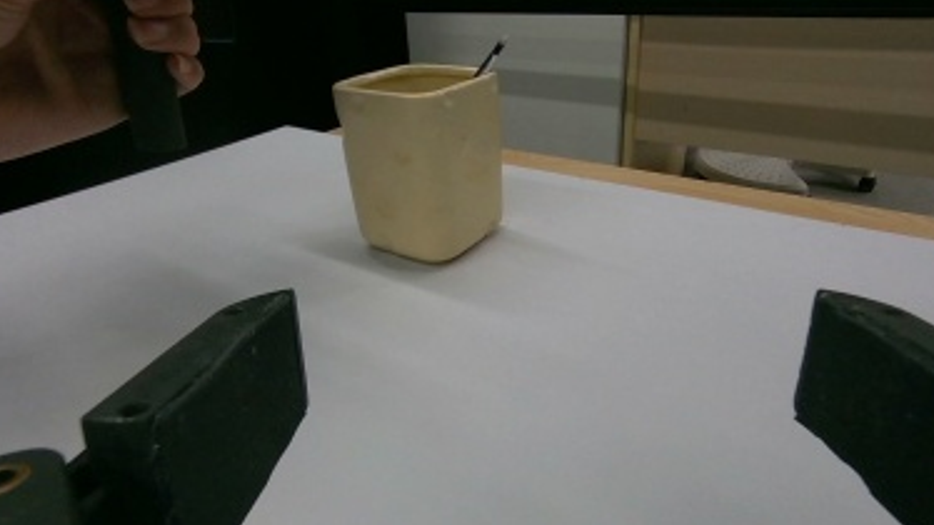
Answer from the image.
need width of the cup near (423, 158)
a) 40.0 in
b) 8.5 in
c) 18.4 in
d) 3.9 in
d
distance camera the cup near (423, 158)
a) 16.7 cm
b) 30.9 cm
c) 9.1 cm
b
